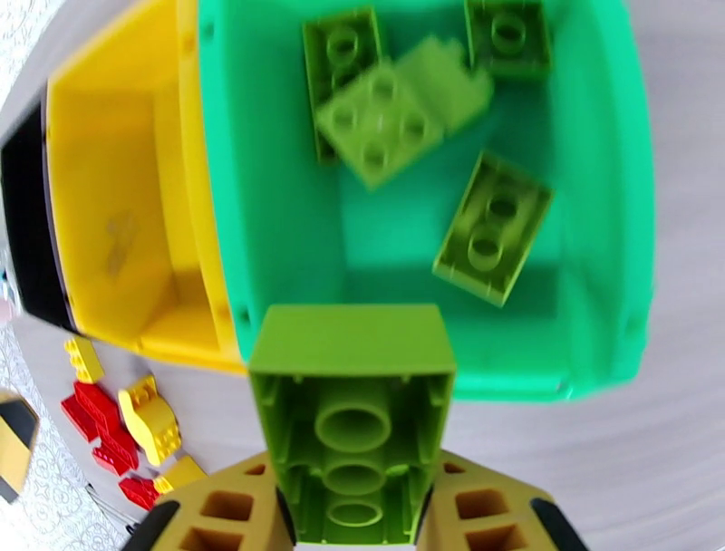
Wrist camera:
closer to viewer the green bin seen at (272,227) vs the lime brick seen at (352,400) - the lime brick
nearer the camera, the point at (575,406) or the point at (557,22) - the point at (557,22)
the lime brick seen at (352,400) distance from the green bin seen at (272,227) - 77 millimeters
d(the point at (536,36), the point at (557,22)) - 16 millimeters
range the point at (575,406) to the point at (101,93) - 304 millimeters
